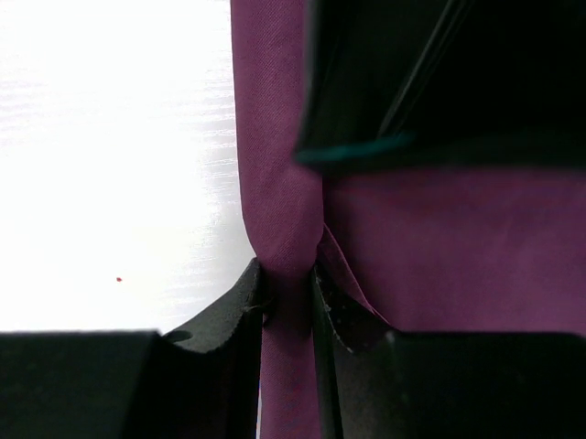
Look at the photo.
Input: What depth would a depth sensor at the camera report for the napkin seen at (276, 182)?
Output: It's 12.8 centimetres away.
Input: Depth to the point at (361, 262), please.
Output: Somewhere near 15.9 centimetres.
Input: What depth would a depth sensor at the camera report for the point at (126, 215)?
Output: Around 14.2 centimetres.
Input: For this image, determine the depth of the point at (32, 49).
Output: About 12.4 centimetres.
